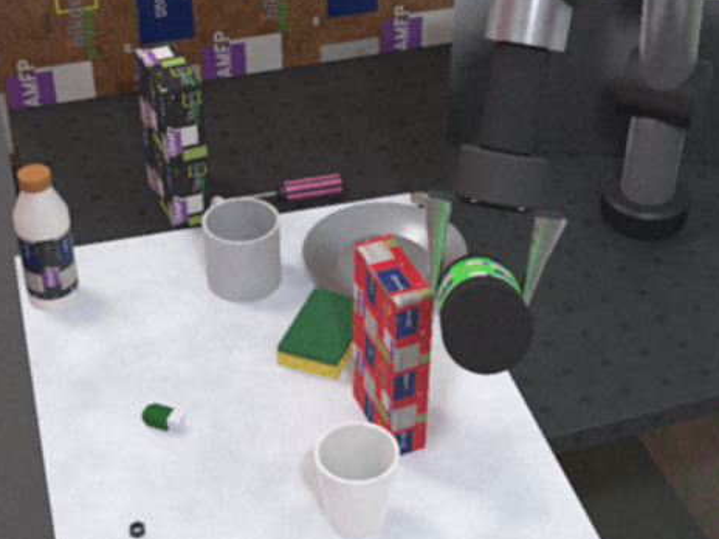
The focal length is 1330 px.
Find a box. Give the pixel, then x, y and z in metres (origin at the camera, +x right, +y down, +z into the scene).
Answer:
[174,133], at (-0.192, -0.141, 1.388)

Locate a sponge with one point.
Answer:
(319,335)

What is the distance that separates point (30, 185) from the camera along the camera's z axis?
1.268m

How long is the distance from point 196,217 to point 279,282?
5.59 inches

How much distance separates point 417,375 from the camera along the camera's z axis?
3.759 feet

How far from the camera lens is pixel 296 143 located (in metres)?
1.598

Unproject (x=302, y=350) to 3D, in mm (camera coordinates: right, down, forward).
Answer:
(-54, 77, 1274)

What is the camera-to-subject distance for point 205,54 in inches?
66.44

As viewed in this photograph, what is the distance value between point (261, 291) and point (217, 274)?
48 millimetres

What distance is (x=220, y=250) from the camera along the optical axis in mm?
1329

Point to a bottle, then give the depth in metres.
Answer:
[45, 242], 1.298 metres

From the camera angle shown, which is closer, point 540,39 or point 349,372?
point 540,39

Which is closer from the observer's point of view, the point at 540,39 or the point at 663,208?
the point at 540,39

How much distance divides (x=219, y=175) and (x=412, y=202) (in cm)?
22.8

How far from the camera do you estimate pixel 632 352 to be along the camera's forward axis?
4.308 ft

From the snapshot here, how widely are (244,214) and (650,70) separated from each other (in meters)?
0.441

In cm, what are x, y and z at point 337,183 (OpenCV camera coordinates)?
(-2.5, -9.7, 150.4)

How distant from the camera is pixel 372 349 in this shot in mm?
1170

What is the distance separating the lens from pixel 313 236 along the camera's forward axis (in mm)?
1426

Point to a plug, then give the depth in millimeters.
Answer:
(163, 417), 1214 millimeters
